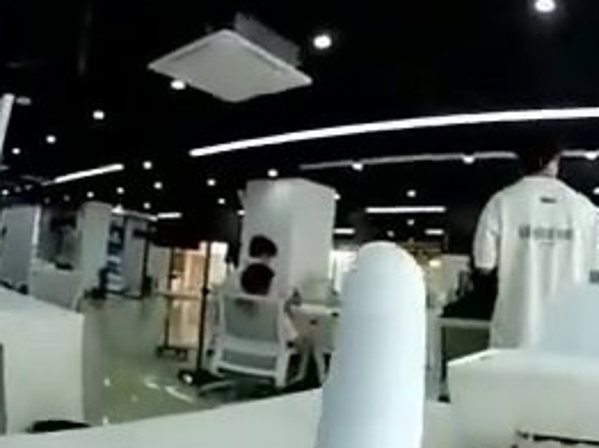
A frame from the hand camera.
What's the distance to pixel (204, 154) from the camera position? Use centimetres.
approximately 549.8 cm

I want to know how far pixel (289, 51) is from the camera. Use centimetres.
approximately 338.4 cm

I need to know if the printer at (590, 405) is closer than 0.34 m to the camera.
no

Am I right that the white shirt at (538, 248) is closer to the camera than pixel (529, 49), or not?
yes

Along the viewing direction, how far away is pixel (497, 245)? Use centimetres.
approximately 170.3 cm

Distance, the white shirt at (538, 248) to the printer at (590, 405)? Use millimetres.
approximately 1195 mm

